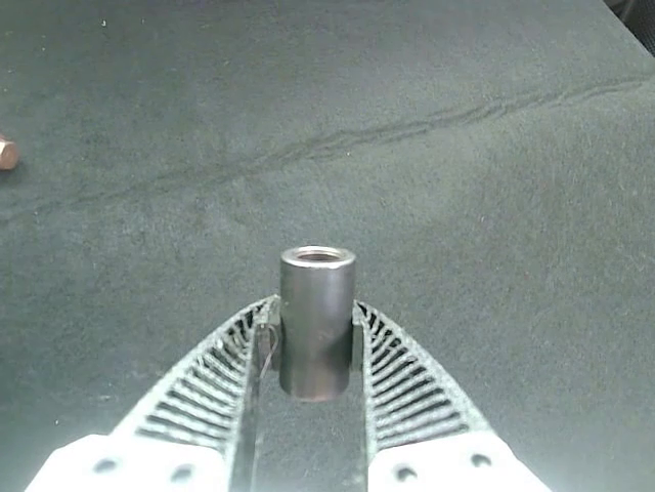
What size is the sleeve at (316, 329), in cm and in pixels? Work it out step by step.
True span ~ 4.2 cm
Edge pixels: (316, 401), (318, 246)
Span in the image = sqrt((318 - 316)**2 + (401 - 246)**2) = 155 px
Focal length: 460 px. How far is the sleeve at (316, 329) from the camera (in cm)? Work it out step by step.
Depth = focal length * true span / span in the image = 460 * 4.2 / 155 = 12.5 cm
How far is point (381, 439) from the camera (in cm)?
8.5
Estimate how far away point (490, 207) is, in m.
0.310
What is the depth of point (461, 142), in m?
0.332
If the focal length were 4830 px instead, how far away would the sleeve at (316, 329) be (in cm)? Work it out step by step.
Depth = focal length * true span / span in the image = 4830 * 4.2 / 155 = 130.9 cm
